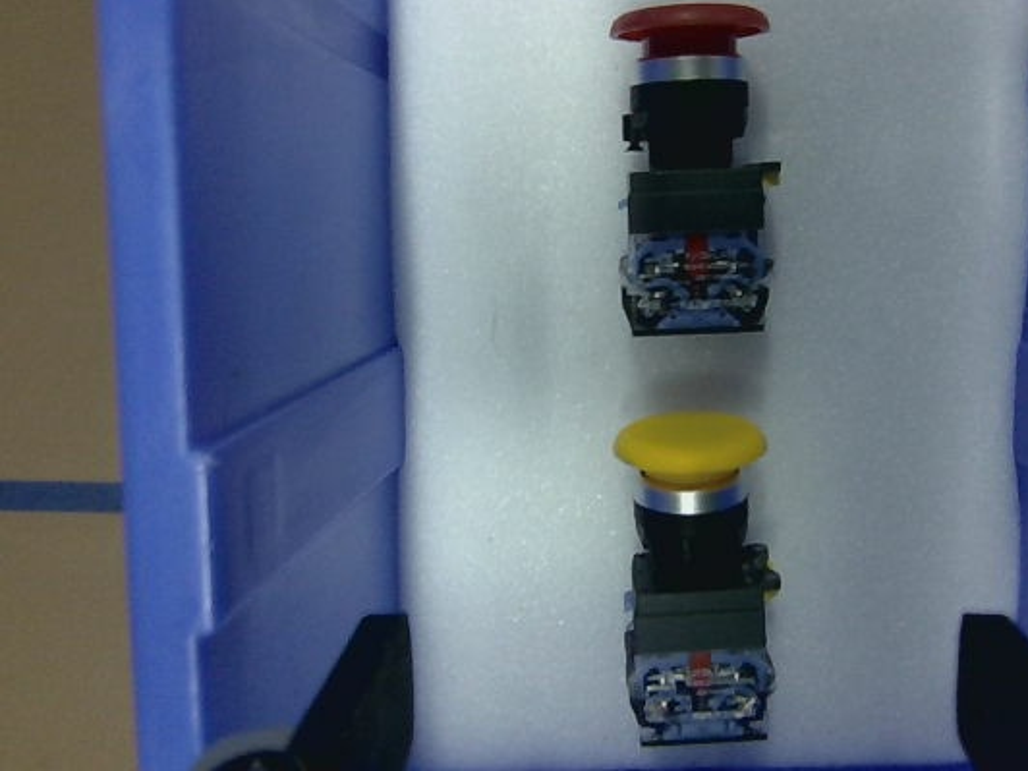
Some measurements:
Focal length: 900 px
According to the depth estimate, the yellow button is 219 mm from the camera.
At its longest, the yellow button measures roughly 37 mm.
